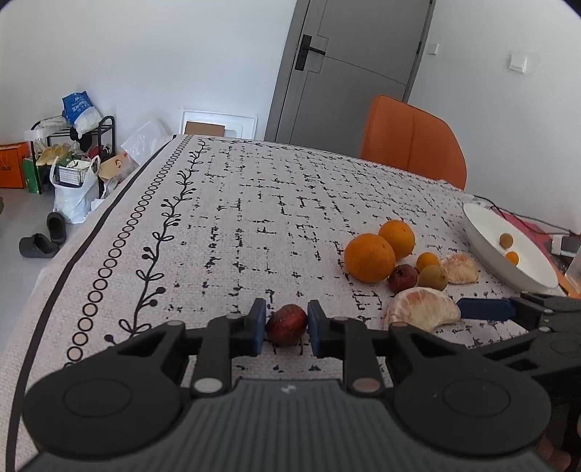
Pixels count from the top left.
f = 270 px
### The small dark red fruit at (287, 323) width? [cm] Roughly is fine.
around 2 cm

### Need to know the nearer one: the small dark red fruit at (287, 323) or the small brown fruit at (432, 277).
the small dark red fruit

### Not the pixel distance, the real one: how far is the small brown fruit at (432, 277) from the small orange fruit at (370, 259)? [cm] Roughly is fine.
around 7 cm

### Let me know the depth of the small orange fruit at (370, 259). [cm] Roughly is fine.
around 20 cm

